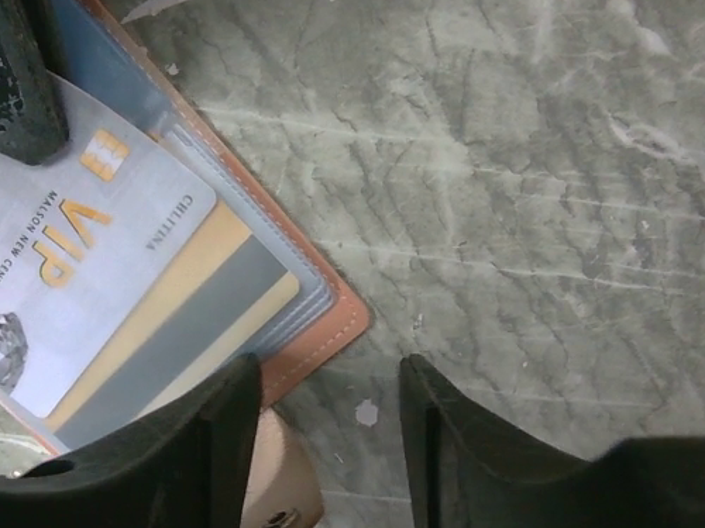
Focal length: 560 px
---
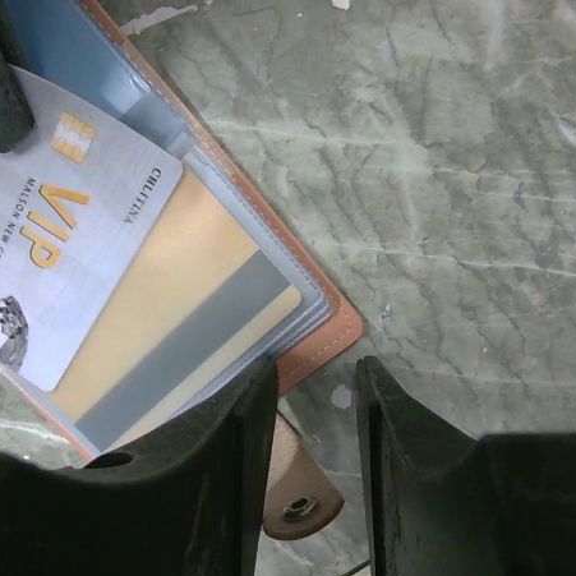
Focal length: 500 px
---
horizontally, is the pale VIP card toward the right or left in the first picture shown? Left.
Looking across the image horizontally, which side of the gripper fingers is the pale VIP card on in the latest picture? Left.
